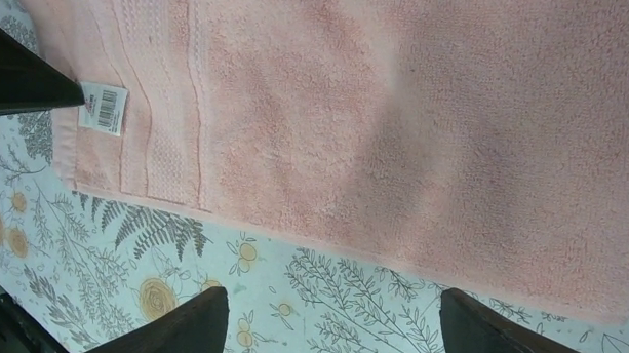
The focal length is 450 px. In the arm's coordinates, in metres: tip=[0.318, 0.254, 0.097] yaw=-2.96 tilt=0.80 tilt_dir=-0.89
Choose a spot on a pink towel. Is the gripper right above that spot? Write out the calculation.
Pink towel: at (438, 132)
Going straight down, the gripper lands at: (409, 247)
Error right in the picture ≈ 0.012 m
Error up in the picture ≈ 0.056 m
Picture right, in the arm's axes = (cos(yaw), sin(yaw)) = (cos(-2.96), sin(-2.96)) = (-0.984, -0.181)
Picture up, in the arm's axes = (-sin(yaw), cos(yaw)) = (0.181, -0.984)
Move = error right × picture right + error up × picture up = 0.012 × (-0.984, -0.181) + 0.056 × (0.181, -0.984) = (-0.002, -0.057) m
New position = tip + move = (0.318, 0.254) + (-0.002, -0.057) = (0.316, 0.197) m
Length of the move = √((-0.002)² + (-0.057)²) = 0.057 m
Lined up (within 0.02 m)? 0.057 ≥ 0.02, so no
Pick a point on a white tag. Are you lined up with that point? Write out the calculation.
White tag: at (100, 114)
Going straight down, the gripper lands at: (409, 247)
Error right in the picture ≈ -0.213 m
Error up in the picture ≈ 0.072 m
Picture right, in the arm's axes = (cos(yaw), sin(yaw)) = (cos(-2.96), sin(-2.96)) = (-0.984, -0.181)
Picture up, in the arm's axes = (-sin(yaw), cos(yaw)) = (0.181, -0.984)
Move = error right × picture right + error up × picture up = -0.213 × (-0.984, -0.181) + 0.072 × (0.181, -0.984) = (0.223, -0.032) m
New position = tip + move = (0.318, 0.254) + (0.223, -0.032) = (0.541, 0.222) m
Length of the move = √(0.223² + (-0.032)²) = 0.225 m
Lined up (within 0.02 m)? 0.225 ≥ 0.02, so no
